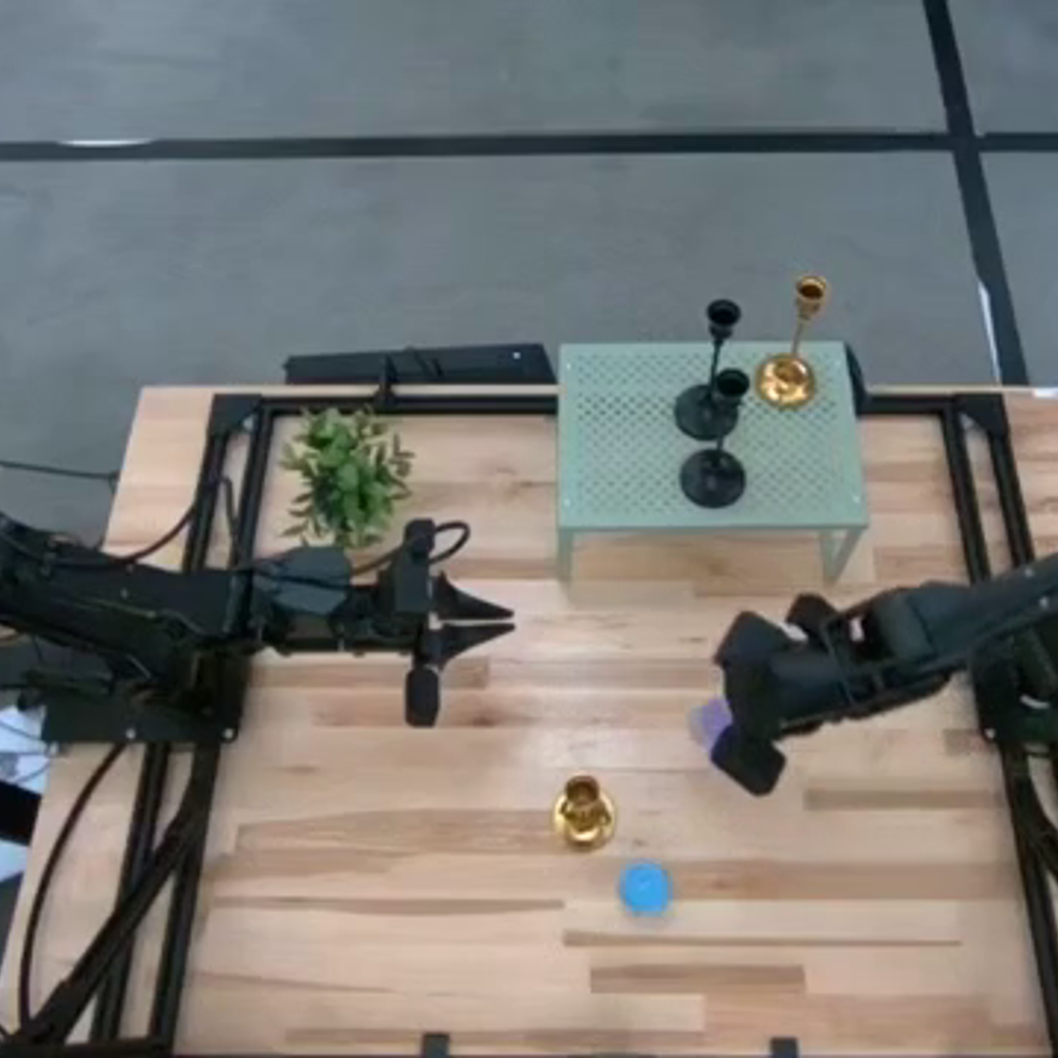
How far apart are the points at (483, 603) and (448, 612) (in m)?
0.038
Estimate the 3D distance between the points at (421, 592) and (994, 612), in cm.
47.5
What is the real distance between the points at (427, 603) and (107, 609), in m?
0.262
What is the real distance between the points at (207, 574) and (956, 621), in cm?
60.9
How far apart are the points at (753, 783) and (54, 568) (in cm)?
59.5
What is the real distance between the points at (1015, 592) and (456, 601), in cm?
45.5
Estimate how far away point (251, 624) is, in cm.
77.9
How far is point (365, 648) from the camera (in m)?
0.817
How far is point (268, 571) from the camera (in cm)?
74.4
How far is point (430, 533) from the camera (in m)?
0.845
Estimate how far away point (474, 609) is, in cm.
84.3
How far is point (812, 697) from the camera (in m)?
0.699
